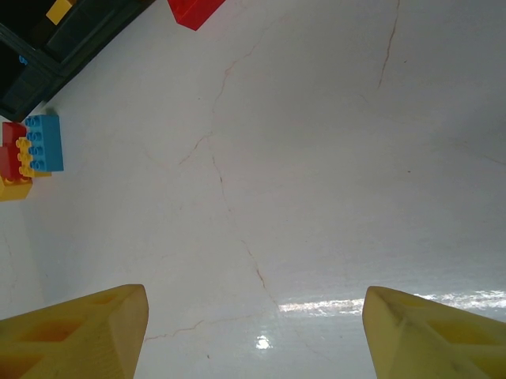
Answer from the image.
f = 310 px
If the arms must not cross, with one working from the image's left and the other from its right, which object goes to the right arm, the blue lego at (43,126) or the red lego at (192,13)? Answer in JSON. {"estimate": "the red lego"}
Which gripper side, right or left, should face the red lego at (192,13) for a sideways push, as the camera sees it? Answer in JSON. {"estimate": "left"}
To spot the blue lego at (43,126) near the end of an edge-to-edge sweep of the photo, should the sweep begin at the left or right edge? Answer in JSON. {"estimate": "right"}
